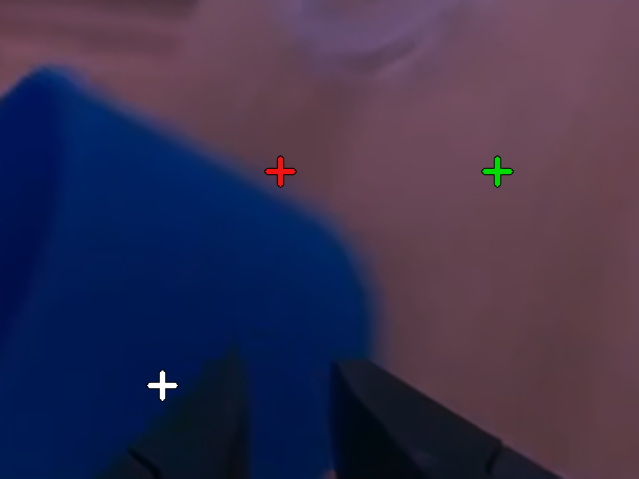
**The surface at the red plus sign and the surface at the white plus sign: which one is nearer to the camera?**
the surface at the white plus sign

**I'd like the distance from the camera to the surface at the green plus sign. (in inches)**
8.5 inches

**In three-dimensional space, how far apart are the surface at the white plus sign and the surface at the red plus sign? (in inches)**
4.5 inches

